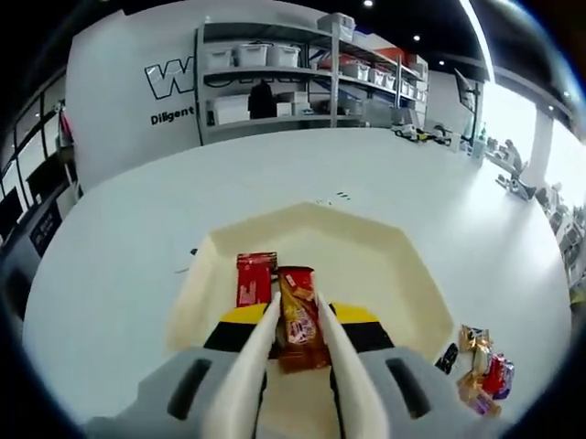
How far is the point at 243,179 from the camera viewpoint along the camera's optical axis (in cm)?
35.1

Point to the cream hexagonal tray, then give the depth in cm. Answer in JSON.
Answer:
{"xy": [385, 265], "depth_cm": 16.6}

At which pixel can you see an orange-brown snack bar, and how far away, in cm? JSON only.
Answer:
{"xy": [298, 317], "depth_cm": 11.2}

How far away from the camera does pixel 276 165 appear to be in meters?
0.409

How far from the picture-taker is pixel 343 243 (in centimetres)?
19.0

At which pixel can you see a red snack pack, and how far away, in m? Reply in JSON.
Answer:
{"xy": [255, 279], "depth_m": 0.143}

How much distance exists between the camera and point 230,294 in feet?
0.470

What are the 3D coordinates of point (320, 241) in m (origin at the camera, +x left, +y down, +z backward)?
(-0.023, 0.022, -0.194)

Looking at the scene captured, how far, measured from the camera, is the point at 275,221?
0.196 metres

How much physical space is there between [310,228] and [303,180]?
0.159 m

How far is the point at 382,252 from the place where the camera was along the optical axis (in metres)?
0.172

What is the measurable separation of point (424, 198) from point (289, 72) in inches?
79.06

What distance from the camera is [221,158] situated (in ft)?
1.554

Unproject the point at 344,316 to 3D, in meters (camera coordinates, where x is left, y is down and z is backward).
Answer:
(-0.024, 0.049, -0.086)

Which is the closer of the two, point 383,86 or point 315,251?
point 315,251

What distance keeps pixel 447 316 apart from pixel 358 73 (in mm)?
2772

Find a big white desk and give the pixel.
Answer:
[119, 229]

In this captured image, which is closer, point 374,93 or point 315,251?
point 315,251

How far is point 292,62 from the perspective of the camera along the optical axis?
4.812 feet

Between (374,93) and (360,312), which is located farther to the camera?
(374,93)

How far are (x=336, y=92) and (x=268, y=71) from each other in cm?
79.5
